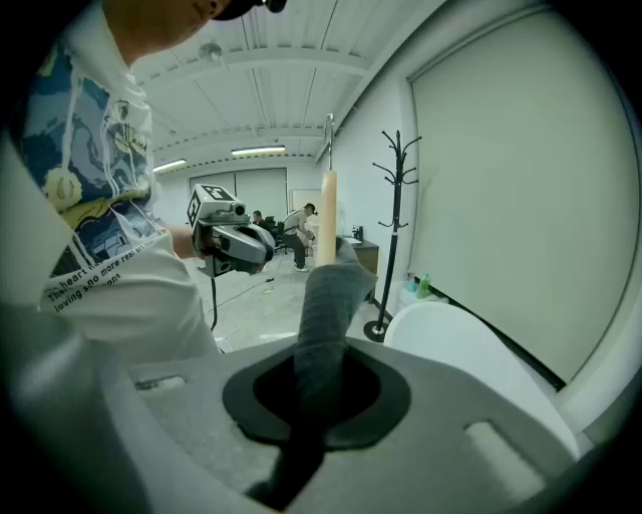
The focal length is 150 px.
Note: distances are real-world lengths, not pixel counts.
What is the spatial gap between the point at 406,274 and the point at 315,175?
426.7 cm

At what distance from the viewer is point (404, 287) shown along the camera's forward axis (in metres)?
1.348

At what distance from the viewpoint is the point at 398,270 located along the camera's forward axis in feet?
4.553

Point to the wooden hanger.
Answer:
[328,216]

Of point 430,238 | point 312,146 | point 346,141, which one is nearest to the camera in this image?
point 430,238

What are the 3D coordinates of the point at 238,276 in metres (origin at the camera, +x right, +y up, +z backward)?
(-1.535, -0.372, -2.563)

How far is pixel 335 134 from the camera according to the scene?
2792mm

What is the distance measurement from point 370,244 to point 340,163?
76.88 inches

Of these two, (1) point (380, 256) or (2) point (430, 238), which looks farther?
(1) point (380, 256)

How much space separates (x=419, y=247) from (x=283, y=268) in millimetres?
2406

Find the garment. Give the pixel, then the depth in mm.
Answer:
[326, 302], 81 mm

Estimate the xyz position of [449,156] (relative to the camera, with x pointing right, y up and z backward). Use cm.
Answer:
(92.9, 72.8, -78.1)

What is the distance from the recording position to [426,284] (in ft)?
3.593

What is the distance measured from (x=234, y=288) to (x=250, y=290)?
30.1 centimetres

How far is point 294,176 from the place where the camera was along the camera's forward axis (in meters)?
4.353

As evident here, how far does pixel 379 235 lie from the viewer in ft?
5.422

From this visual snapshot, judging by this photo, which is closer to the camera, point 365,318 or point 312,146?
point 365,318

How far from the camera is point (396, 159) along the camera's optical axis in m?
0.912

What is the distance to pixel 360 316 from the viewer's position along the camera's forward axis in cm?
162.6
